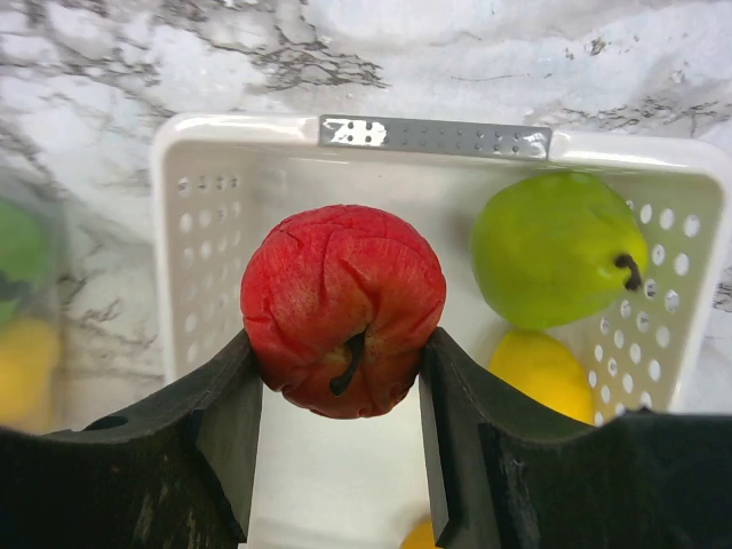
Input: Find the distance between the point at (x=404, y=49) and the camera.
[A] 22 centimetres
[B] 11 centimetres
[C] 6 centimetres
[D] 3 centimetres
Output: A
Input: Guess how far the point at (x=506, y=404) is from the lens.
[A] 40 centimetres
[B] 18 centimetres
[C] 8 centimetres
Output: C
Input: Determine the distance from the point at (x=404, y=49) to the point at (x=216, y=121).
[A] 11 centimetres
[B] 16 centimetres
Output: A
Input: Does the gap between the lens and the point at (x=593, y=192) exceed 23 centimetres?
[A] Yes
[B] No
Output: B
